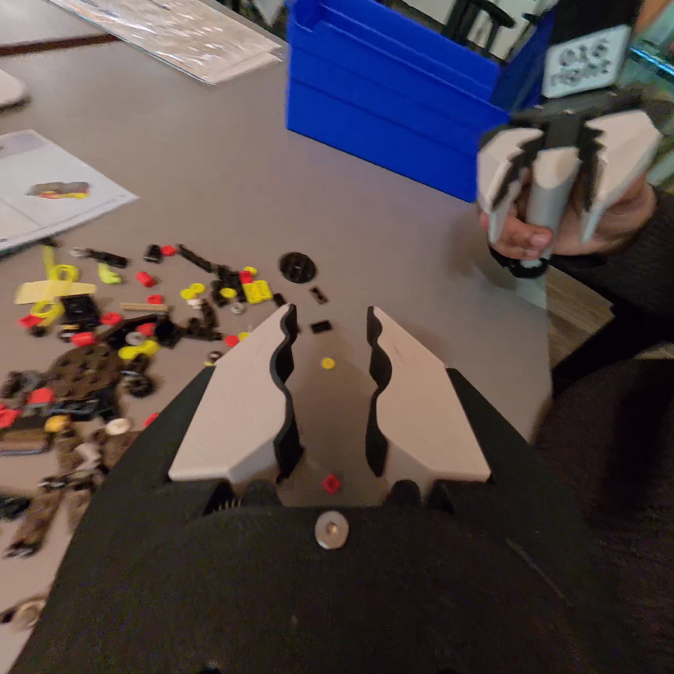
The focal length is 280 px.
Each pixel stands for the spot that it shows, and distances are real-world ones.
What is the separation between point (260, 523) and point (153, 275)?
0.651 ft

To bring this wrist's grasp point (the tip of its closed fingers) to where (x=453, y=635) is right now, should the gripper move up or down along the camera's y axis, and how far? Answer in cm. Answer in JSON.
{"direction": "down", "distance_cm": 5.6}

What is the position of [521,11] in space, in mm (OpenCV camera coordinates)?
(2428, -4282, 3715)

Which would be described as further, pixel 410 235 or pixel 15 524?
pixel 410 235

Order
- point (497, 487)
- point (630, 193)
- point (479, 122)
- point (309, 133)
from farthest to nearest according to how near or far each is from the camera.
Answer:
1. point (309, 133)
2. point (479, 122)
3. point (630, 193)
4. point (497, 487)

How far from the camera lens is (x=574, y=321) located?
1.630 metres

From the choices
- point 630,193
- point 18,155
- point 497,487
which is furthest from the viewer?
point 18,155

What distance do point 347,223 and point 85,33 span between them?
14.51 inches

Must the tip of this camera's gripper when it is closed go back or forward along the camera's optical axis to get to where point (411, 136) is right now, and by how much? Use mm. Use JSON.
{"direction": "forward", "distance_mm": 178}

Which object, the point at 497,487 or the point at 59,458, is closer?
the point at 497,487

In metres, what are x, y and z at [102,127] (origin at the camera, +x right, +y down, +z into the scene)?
(-0.209, -0.186, 0.251)

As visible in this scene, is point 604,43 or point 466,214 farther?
point 466,214

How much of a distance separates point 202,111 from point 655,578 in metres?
0.498

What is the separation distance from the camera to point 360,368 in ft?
0.680

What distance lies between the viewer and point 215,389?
0.085m

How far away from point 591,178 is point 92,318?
26.5 cm

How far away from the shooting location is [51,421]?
0.436ft

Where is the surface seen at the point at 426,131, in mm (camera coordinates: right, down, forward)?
(103, -235, 324)

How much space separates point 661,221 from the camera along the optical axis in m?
0.221

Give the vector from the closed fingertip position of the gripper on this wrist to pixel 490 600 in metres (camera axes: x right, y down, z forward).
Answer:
(0.023, 0.054, -0.110)

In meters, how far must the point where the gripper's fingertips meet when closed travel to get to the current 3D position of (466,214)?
0.317

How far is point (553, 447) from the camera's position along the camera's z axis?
0.202 metres

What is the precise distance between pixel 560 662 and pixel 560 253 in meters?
0.316

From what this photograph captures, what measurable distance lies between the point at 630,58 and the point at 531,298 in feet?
16.838

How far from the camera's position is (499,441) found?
0.230 ft

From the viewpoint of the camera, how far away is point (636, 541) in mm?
142

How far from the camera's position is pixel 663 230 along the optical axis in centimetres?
22.3
